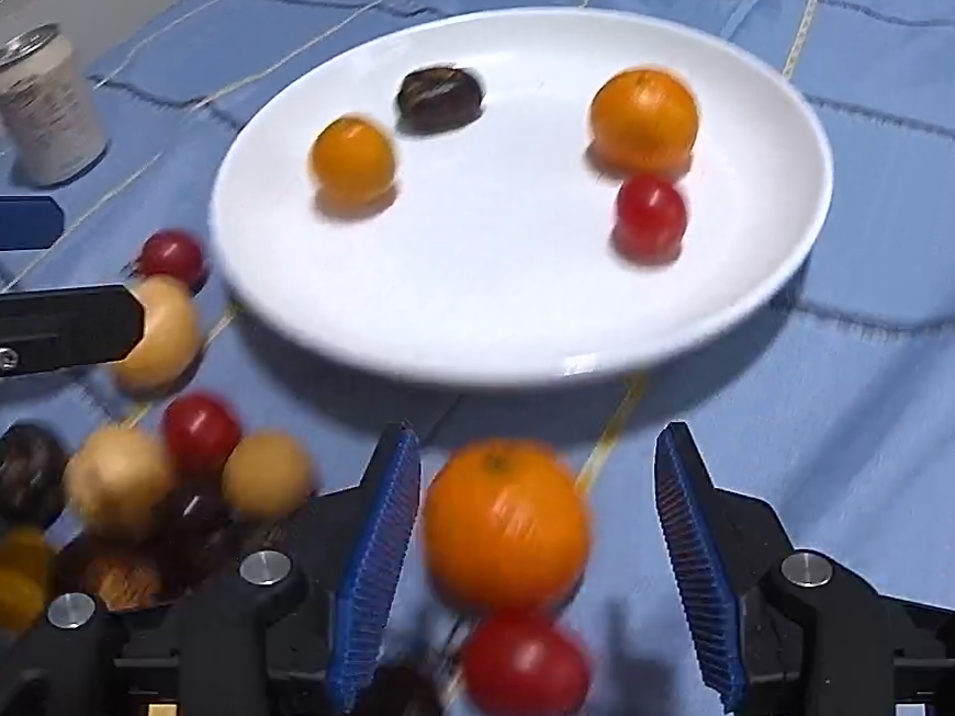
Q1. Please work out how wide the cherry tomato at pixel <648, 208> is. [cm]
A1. 2.5 cm.

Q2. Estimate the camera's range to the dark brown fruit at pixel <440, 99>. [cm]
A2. 31.4 cm.

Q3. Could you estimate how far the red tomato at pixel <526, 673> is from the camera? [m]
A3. 0.136 m.

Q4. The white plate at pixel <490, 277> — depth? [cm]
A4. 25.4 cm.

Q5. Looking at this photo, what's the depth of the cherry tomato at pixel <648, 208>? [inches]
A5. 9.4 in.

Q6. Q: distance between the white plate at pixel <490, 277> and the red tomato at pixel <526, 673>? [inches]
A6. 5.9 in.

